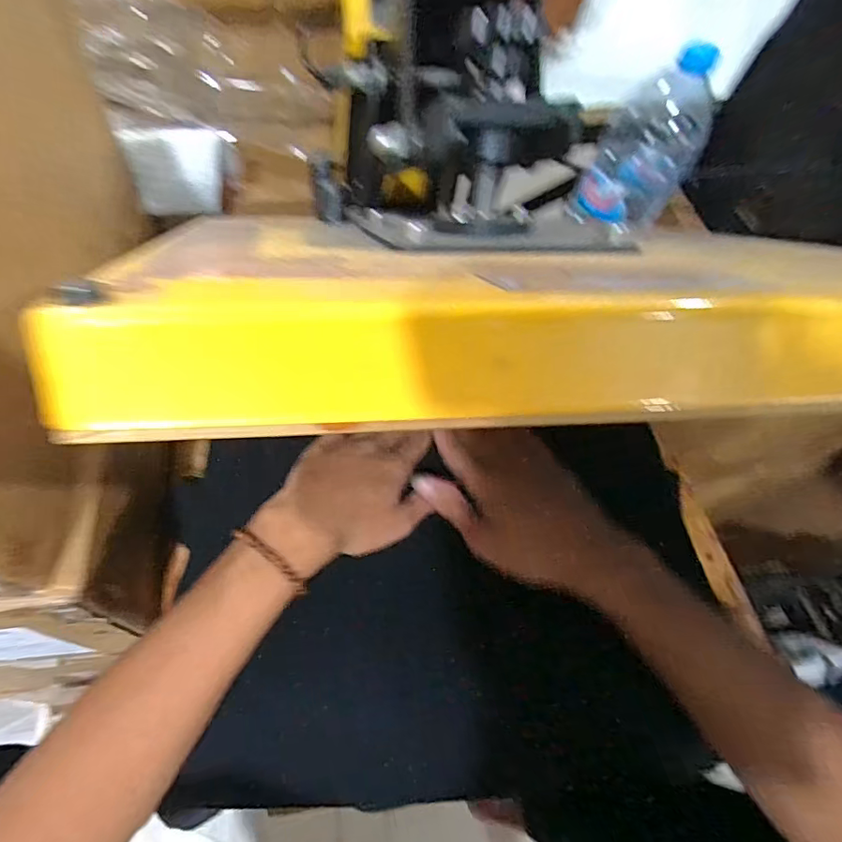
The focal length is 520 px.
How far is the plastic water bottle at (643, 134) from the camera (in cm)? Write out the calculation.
Opposite edges: (701, 41), (610, 225)
Real span: about 20.1 cm
Span in the image = sqrt((701 - 610)^2 + (225 - 41)^2) = 205 px
Depth = focal length * real span / span in the image = 520 * 20.1 / 205 = 51.0 cm
